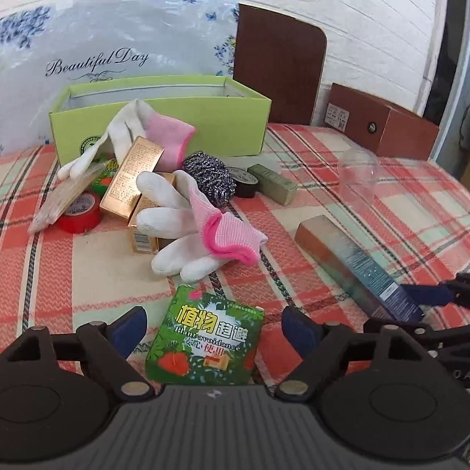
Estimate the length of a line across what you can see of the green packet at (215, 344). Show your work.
Actual span ≈ 6.0 cm
Endpoints: (158, 329), (255, 355)
Span in pixels = √((255 - 158)² + (355 - 329)²) = 100 px
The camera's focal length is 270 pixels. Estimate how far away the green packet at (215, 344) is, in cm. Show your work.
Depth = focal length × actual span / span in pixels = 270 × 6.0 / 100 = 16.2 cm
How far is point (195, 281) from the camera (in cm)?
20.1
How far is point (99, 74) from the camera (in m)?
0.346
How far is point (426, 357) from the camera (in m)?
0.062
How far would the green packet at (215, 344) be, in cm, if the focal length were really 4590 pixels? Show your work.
Depth = focal length × actual span / span in pixels = 4590 × 6.0 / 100 = 275.4 cm
